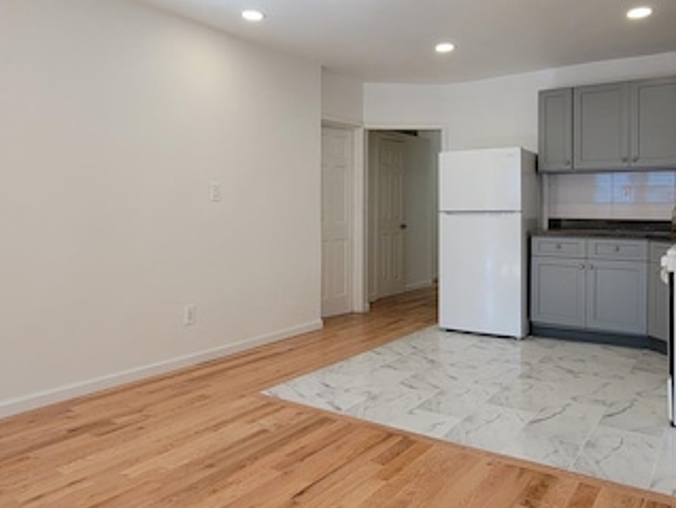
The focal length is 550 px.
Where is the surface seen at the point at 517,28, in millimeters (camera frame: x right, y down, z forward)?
(1372, -1736, 4047)

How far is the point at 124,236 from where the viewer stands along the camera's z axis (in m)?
3.60

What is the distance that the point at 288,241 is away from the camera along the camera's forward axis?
4.91m

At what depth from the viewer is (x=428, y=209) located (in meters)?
7.87

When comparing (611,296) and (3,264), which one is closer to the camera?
(3,264)

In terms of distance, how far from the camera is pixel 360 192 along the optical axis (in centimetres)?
590

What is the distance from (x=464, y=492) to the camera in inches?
89.1

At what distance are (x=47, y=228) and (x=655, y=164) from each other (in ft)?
15.1

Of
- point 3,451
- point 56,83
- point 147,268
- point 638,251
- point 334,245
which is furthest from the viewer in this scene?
point 334,245

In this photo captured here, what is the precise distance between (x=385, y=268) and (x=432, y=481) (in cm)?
479

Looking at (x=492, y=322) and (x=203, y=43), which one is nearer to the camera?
(x=203, y=43)

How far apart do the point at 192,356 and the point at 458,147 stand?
351cm

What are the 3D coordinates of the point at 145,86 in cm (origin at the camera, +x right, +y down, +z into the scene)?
(-130, -115, 365)

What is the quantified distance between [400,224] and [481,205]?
2513mm

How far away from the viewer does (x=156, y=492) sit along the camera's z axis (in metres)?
2.29

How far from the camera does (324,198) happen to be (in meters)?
5.74

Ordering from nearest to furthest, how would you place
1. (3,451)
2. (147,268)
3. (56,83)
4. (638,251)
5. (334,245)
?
1. (3,451)
2. (56,83)
3. (147,268)
4. (638,251)
5. (334,245)

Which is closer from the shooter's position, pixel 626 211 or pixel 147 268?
pixel 147 268

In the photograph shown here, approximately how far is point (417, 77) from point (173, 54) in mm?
2736

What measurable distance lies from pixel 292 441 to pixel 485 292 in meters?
2.74

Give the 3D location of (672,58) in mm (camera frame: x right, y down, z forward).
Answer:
(2950, -1740, 4670)

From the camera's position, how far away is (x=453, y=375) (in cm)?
382

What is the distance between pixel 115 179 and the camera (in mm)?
3524
